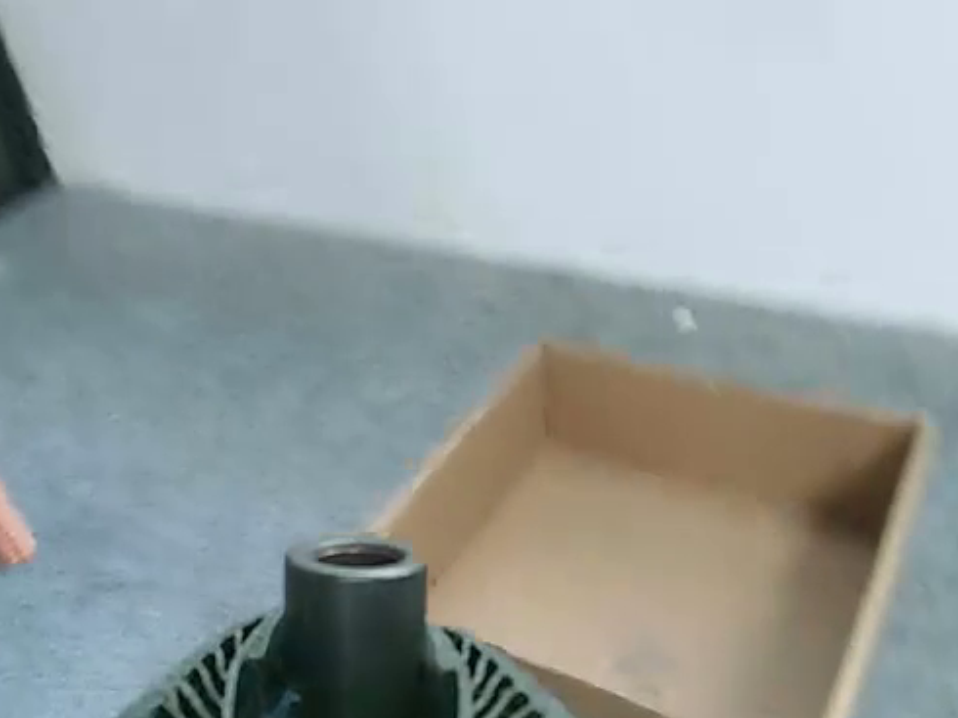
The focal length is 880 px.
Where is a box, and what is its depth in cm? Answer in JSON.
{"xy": [679, 542], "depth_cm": 34.4}
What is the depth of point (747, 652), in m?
0.302
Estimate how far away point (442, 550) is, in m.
0.332
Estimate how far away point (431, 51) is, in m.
0.492
